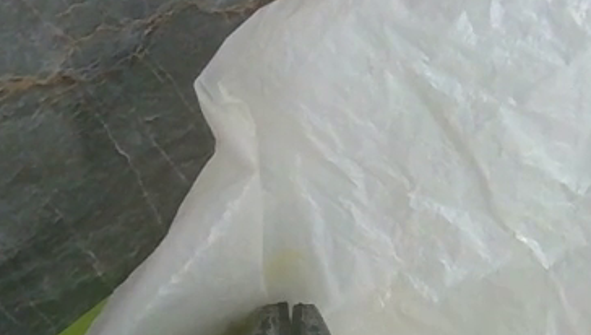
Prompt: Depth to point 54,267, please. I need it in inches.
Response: The depth is 5.8in.

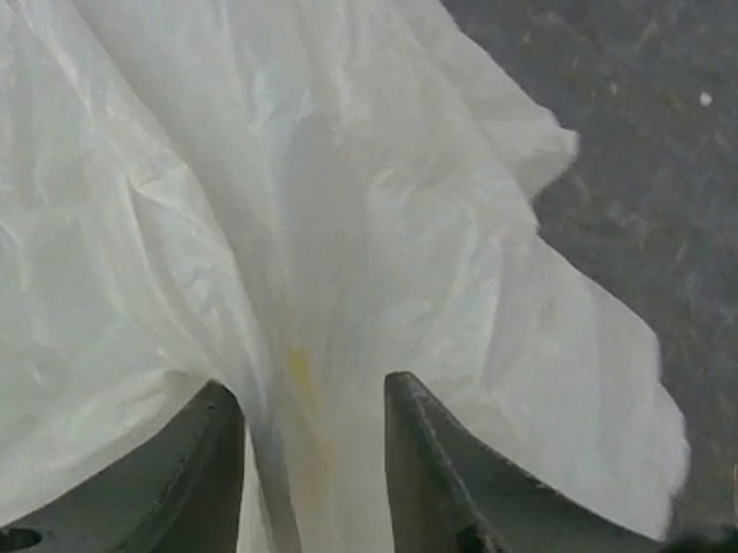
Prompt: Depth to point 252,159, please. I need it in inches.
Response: The depth is 6.5in.

